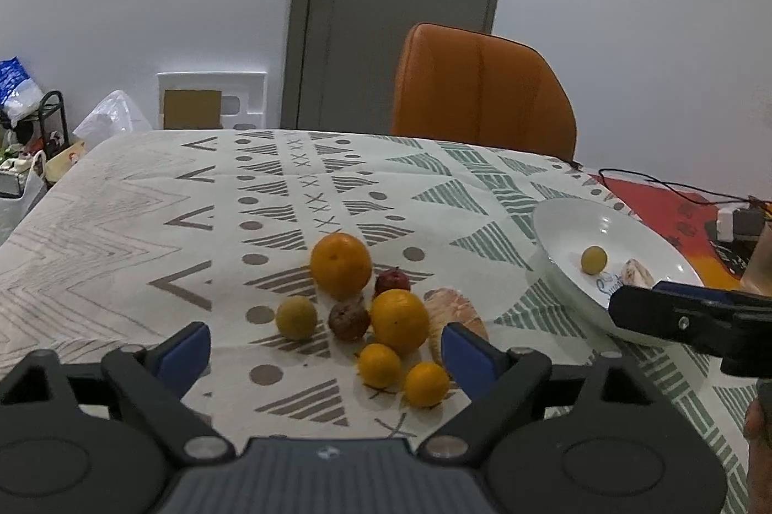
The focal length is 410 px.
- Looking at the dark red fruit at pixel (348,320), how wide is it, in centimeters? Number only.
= 2.5
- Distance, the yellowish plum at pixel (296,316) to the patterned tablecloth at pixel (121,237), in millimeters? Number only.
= 170
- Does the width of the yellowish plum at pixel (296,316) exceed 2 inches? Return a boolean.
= false
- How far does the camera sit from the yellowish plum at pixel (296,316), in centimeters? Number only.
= 23.9
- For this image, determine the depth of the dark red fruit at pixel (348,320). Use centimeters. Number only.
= 24.3
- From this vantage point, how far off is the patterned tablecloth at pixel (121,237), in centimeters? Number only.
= 30.5
